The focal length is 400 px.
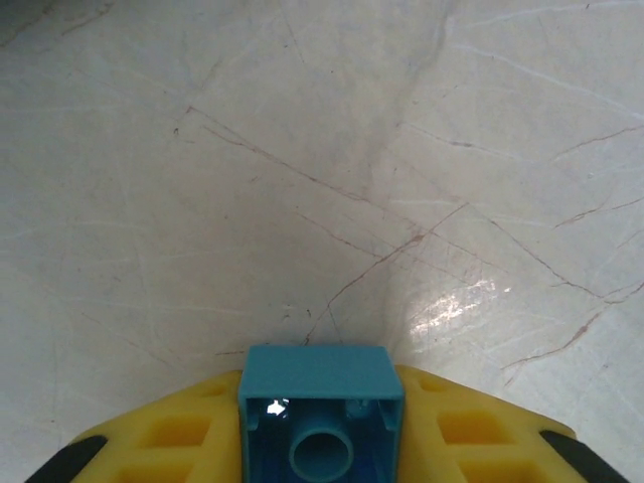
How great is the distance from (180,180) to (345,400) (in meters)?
0.058

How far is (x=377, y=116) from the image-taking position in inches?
3.39

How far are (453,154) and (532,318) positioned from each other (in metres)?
0.048

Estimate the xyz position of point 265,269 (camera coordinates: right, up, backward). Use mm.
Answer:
(-12, -6, -91)

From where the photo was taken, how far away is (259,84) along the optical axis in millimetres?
82

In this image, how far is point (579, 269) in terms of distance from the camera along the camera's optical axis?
0.100m

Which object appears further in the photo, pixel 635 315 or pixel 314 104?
pixel 635 315

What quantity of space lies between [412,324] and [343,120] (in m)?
0.052

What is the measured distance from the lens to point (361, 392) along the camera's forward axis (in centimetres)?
7.5

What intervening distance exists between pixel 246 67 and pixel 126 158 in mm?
31

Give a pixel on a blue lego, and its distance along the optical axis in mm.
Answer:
[322,374], 80 mm

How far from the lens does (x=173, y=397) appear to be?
75mm

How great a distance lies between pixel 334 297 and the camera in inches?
3.72

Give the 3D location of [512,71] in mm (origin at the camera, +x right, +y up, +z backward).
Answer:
(44, 38, -87)

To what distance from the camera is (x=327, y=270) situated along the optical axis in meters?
0.093

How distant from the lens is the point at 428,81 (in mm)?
86

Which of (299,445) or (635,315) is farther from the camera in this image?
(635,315)
